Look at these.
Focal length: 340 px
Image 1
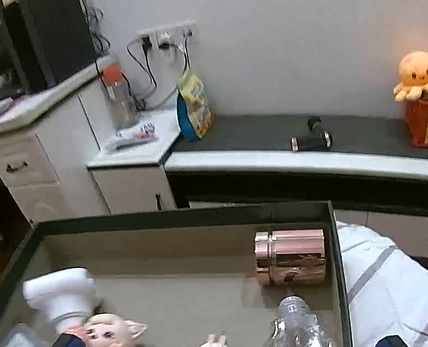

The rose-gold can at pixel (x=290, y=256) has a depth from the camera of 23.9 cm.
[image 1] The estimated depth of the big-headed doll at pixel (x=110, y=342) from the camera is 20.0 cm.
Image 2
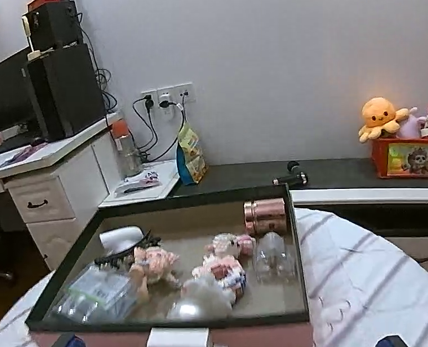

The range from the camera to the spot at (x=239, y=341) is 25.5 cm.
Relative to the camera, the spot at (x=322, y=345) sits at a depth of 26.5 cm.
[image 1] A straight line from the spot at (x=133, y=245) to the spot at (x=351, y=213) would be 83.5 cm long.
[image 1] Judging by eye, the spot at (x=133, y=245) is 30.4 cm from the camera.
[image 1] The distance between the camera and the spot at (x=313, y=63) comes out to 114.0 cm.
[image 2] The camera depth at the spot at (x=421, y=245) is 105.7 cm.
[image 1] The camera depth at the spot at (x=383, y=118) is 114.4 cm.
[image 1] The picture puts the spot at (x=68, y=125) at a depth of 110.1 cm.
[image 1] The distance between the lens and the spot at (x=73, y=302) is 23.7 cm.
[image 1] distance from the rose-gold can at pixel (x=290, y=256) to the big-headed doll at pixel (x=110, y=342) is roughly 14.2 cm
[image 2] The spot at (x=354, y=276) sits 33.7 cm from the camera.
